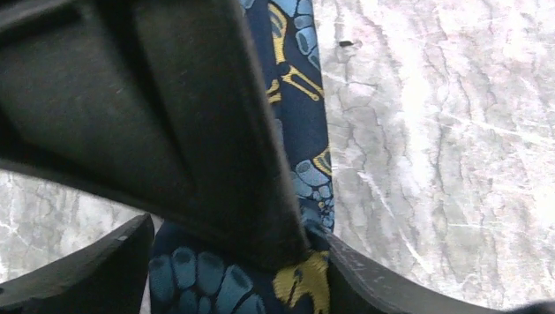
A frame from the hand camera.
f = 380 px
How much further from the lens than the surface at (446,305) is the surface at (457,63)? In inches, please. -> Approximately 3.9 inches
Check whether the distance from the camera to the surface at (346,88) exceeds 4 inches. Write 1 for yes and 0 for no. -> 1
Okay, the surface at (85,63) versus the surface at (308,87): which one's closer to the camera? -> The surface at (85,63)
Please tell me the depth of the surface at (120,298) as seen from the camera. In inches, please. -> Approximately 4.1 inches
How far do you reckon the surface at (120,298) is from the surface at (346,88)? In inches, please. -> Approximately 4.8 inches
